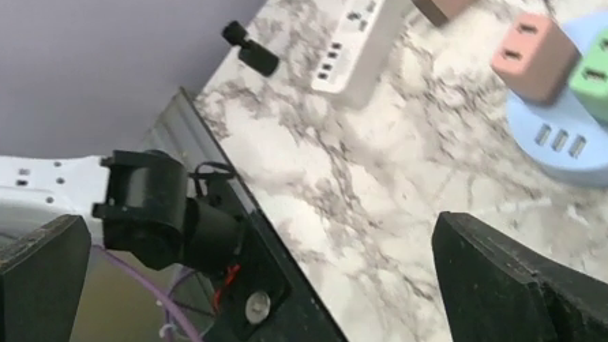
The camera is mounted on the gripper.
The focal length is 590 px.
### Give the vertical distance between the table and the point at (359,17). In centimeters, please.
3.1 cm

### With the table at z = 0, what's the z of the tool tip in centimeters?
26.5 cm

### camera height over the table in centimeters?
35.8 cm

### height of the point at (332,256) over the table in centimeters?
0.0 cm

